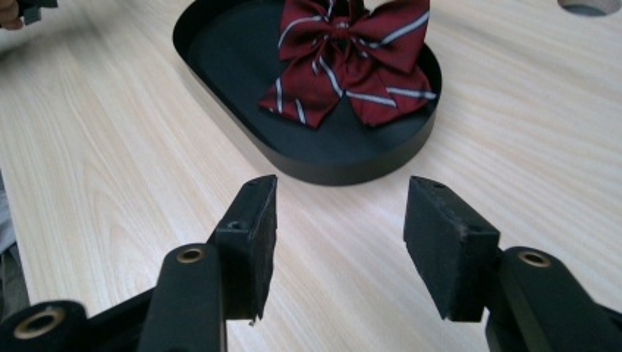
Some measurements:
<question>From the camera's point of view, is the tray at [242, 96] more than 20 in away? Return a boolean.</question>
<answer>False</answer>
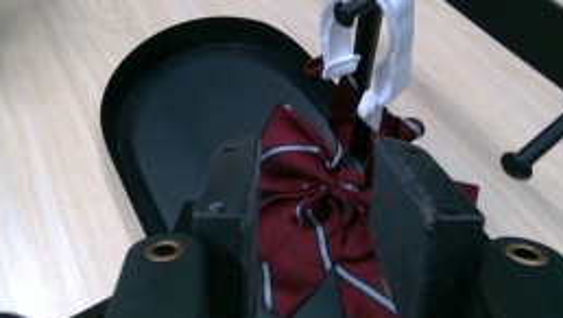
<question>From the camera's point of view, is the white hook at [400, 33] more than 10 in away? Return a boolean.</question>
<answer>False</answer>
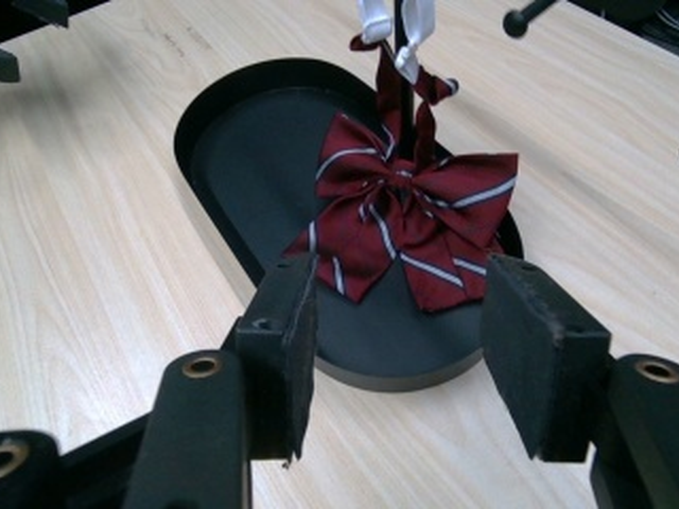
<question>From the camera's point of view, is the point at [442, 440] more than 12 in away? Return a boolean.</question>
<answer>False</answer>
